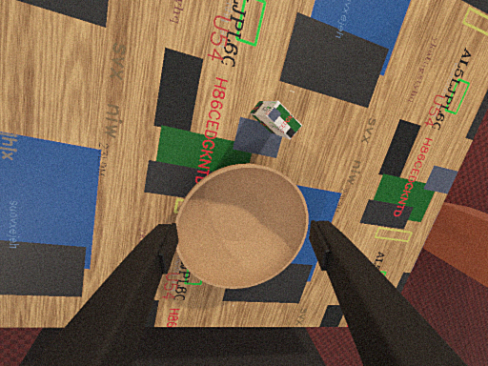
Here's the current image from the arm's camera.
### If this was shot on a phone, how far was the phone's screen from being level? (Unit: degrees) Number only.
22

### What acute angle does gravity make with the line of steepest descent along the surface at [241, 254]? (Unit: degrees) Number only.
62

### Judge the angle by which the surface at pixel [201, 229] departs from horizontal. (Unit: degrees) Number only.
26

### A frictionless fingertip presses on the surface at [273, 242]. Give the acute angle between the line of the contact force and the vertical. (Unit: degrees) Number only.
33

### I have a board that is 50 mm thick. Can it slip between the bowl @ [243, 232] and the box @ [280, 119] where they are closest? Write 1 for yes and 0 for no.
0

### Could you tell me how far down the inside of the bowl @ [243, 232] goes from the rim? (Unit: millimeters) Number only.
38

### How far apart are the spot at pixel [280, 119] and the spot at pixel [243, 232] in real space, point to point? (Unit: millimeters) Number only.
155

